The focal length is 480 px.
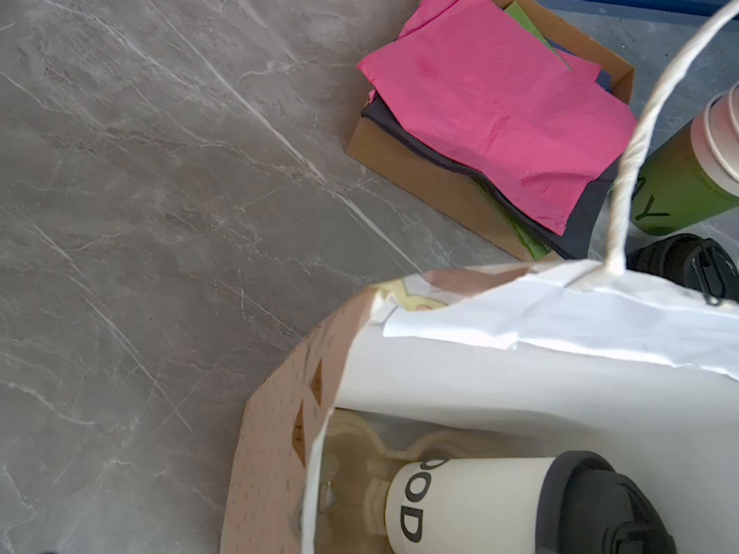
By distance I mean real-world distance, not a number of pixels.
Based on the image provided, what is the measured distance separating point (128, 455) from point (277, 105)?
30.2cm

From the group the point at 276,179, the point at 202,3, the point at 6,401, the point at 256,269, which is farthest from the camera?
the point at 202,3

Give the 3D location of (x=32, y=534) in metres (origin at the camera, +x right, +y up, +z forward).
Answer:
(-0.214, -0.153, 0.268)

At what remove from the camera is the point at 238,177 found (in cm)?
39.9

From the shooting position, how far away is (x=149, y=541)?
289mm

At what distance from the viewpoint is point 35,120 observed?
0.356 meters

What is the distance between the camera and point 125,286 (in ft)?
1.107

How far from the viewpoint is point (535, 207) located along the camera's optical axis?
0.399 m

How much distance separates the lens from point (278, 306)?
373 mm

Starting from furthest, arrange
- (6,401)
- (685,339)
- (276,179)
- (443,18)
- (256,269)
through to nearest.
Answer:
(443,18) → (276,179) → (256,269) → (6,401) → (685,339)

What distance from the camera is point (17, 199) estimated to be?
0.331 m

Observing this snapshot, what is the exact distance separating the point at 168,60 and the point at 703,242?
481 millimetres

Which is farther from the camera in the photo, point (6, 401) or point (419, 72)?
point (419, 72)

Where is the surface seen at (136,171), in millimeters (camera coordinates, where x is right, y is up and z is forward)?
(-191, 80, 371)

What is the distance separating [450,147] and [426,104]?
41 mm

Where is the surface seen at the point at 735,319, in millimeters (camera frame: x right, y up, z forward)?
(104, -12, 157)

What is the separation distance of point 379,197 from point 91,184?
241 mm

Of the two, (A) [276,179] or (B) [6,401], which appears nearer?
(B) [6,401]

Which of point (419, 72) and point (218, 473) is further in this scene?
point (419, 72)

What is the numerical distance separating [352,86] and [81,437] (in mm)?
368

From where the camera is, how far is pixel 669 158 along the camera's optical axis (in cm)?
46.2

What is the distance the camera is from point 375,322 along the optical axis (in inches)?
4.17

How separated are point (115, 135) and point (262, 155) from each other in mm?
122
